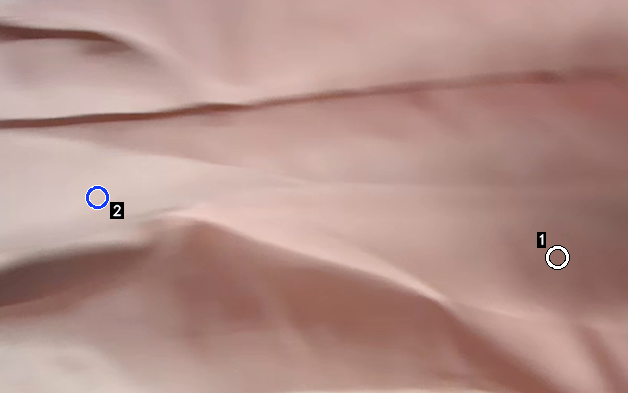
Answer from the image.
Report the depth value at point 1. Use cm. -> 16.4 cm
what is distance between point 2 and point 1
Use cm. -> 15.2 cm
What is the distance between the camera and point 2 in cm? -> 19.9 cm
